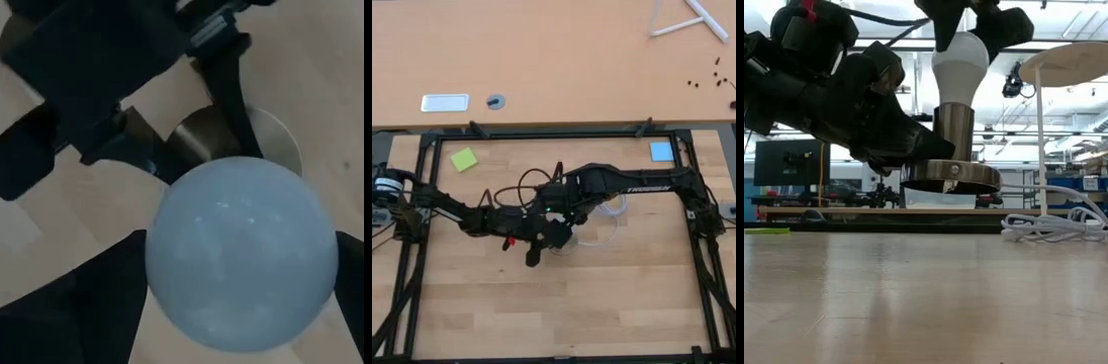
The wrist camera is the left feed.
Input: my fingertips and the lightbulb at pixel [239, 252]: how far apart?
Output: 1.6 cm.
